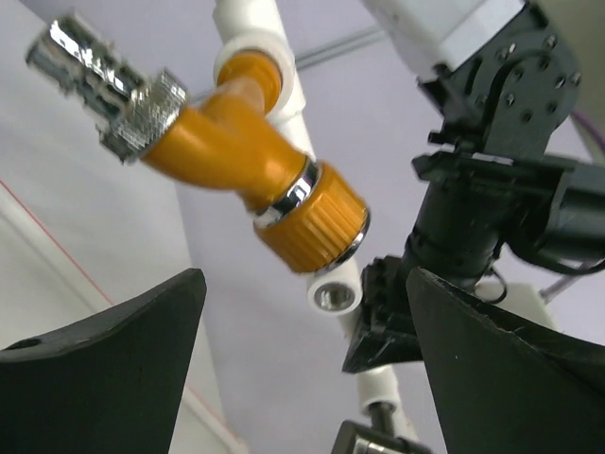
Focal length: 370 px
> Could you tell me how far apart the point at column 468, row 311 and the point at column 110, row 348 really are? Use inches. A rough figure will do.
3
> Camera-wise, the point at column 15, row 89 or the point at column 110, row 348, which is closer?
point at column 110, row 348
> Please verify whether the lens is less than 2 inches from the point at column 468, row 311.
nope
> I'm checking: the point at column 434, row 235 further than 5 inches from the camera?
yep
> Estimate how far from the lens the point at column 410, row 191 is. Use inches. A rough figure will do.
33
